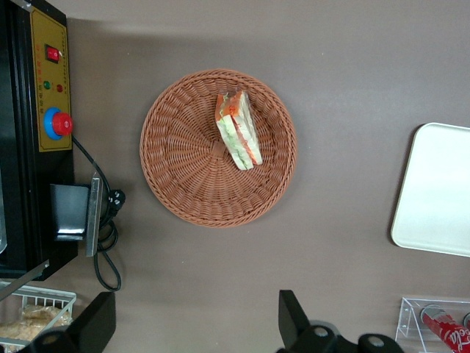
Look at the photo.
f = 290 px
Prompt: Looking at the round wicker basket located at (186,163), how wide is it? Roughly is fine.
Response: 29 centimetres

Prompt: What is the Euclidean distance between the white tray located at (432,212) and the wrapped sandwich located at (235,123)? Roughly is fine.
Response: 47 centimetres

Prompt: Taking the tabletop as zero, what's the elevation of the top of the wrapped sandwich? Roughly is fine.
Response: 13 centimetres

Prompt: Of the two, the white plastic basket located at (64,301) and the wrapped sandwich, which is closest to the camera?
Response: the wrapped sandwich

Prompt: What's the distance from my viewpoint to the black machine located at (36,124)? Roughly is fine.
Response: 46 centimetres

